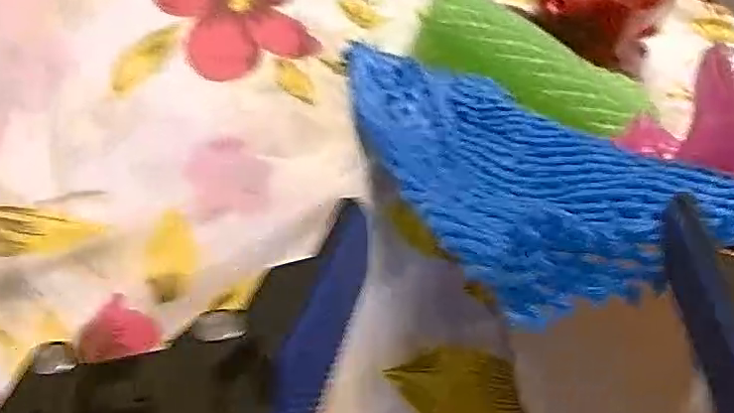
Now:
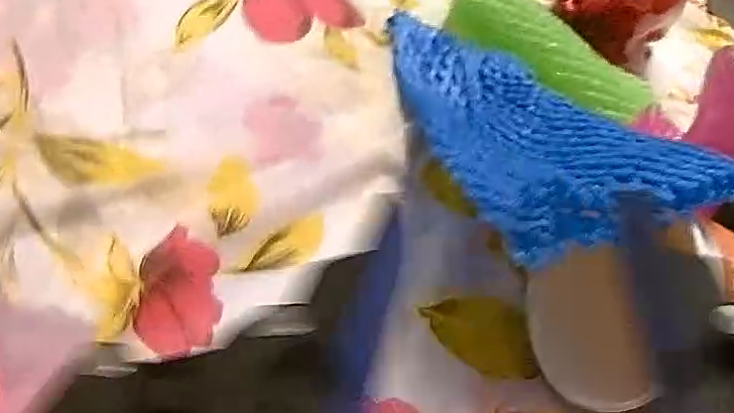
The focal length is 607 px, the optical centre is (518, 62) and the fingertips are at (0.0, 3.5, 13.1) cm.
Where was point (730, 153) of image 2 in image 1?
out of view
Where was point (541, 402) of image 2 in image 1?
out of view
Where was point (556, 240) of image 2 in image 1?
[557, 295]
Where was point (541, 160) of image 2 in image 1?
[528, 195]
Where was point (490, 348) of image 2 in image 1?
[471, 407]
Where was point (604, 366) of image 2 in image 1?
out of view
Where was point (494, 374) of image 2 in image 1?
out of view
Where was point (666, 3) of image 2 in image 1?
out of view
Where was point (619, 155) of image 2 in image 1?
[621, 184]
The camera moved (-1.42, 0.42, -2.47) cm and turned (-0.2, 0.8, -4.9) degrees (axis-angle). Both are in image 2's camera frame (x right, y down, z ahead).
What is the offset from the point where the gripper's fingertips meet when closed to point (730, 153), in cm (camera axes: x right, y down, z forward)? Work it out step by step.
Match in image 1: out of view, so can't triangulate
Estimated depth: about 18.9 cm
Right of the camera: about 7.0 cm
Down from the camera: about 3.0 cm
From the fingertips = (right, down, depth) - fingertips = (7.0, 3.0, 18.9) - (0.0, 3.5, 13.1) = (7.0, -0.5, 5.8) cm
Between the fingers? no
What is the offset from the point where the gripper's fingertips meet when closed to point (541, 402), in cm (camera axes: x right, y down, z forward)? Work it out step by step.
Match in image 1: out of view, so can't triangulate
Estimated depth: about 16.3 cm
Right of the camera: about 0.7 cm
Down from the camera: about 10.3 cm
From the fingertips = (right, down, depth) - fingertips = (0.7, 10.3, 16.3) - (0.0, 3.5, 13.1) = (0.7, 6.8, 3.2) cm
Between the fingers? no
